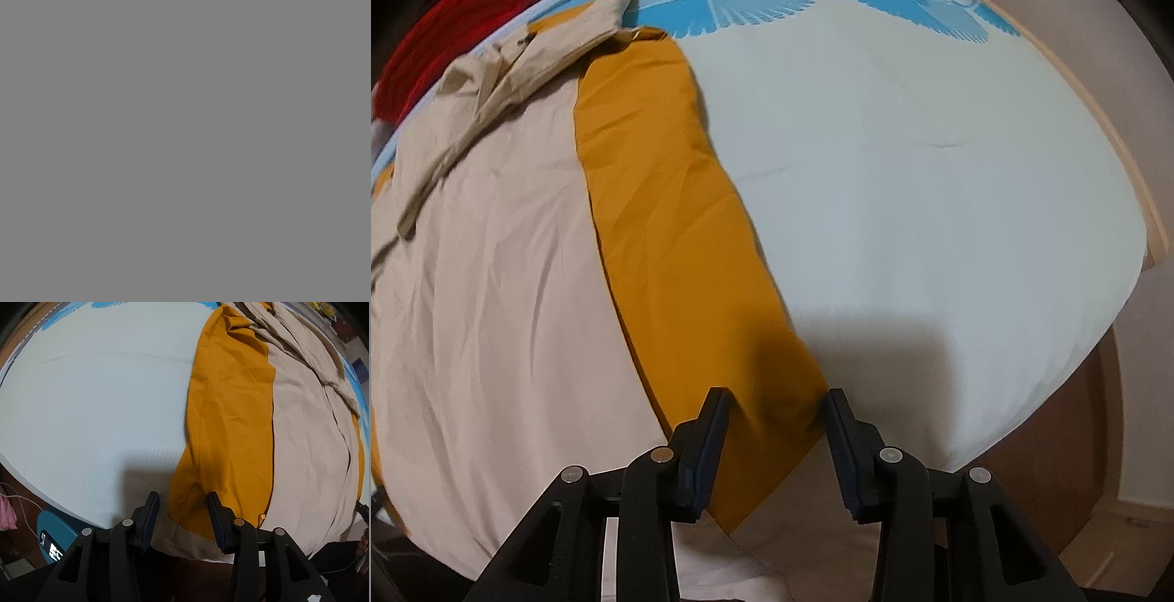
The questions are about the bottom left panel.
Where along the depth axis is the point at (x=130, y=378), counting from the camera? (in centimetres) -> ~12.5 cm
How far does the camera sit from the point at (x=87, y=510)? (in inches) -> ~4.4 in
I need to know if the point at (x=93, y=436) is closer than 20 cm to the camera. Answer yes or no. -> yes
